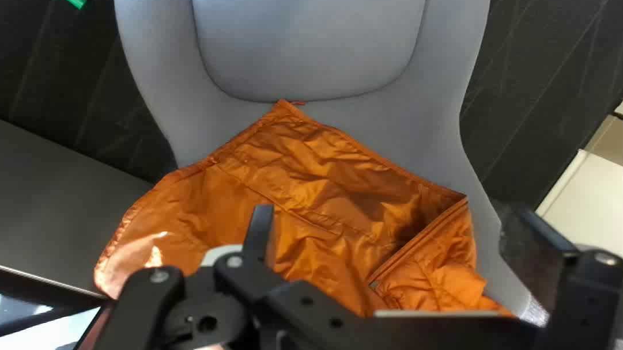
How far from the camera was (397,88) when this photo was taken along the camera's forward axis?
0.87 metres

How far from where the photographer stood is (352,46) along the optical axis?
0.81 m

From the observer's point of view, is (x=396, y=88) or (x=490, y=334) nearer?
(x=490, y=334)

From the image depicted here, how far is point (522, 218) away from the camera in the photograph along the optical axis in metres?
0.14

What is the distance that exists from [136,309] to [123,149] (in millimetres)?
1166

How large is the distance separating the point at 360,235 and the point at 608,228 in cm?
120.2

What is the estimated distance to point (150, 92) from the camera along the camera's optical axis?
2.395 ft

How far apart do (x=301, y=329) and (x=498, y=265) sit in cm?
65.8

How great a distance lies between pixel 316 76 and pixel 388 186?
0.26m

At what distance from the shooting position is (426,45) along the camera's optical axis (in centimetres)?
83.2

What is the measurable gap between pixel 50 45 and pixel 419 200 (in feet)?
3.09

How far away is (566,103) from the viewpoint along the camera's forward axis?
5.225ft

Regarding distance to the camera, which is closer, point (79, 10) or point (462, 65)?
point (462, 65)

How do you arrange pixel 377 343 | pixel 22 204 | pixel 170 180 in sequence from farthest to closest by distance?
pixel 22 204 → pixel 170 180 → pixel 377 343

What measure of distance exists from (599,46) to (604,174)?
466 millimetres

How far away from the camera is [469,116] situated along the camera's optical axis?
151.0 centimetres

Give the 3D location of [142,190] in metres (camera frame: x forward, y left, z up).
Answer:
(1.084, 0.434, -0.040)

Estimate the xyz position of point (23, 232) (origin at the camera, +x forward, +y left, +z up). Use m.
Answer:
(0.715, 0.484, -0.097)

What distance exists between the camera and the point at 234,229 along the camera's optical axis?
0.68 m

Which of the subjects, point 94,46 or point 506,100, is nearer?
point 94,46

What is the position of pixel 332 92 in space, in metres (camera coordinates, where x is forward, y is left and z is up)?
(0.868, -0.044, 0.170)

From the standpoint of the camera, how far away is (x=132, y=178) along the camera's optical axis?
1.12m

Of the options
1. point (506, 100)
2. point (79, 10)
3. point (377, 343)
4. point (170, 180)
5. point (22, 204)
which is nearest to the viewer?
point (377, 343)
